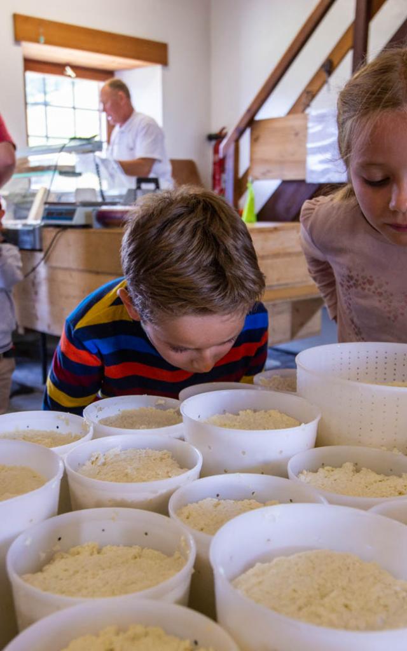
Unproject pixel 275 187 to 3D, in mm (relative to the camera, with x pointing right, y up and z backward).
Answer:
(712, 1376, -5582)

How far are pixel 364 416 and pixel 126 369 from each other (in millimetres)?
612

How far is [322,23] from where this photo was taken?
16.4 ft

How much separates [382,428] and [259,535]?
325 millimetres

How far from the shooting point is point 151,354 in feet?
4.15

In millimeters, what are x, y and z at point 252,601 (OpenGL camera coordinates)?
(38, -216, -439)

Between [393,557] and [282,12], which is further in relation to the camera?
[282,12]

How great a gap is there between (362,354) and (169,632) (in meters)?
0.69

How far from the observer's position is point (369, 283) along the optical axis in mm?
1209

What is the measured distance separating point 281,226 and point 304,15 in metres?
3.25

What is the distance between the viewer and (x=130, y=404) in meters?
0.97

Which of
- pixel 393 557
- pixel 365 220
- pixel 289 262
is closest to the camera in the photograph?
pixel 393 557

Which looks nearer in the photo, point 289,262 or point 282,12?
point 289,262

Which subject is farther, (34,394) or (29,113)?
(29,113)

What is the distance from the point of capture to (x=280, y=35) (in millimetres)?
5359

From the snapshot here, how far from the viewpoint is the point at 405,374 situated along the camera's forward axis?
1011 millimetres

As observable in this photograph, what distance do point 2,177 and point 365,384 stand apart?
2158 millimetres

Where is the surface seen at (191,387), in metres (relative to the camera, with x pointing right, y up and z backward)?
(-0.02, -0.11, -0.97)

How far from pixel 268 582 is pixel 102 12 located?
5.55 m

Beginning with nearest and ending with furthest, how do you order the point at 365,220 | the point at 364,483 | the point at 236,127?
1. the point at 364,483
2. the point at 365,220
3. the point at 236,127

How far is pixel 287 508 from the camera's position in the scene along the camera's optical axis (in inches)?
22.9

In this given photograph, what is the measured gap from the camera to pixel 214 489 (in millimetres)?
685

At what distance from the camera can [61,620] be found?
456 millimetres
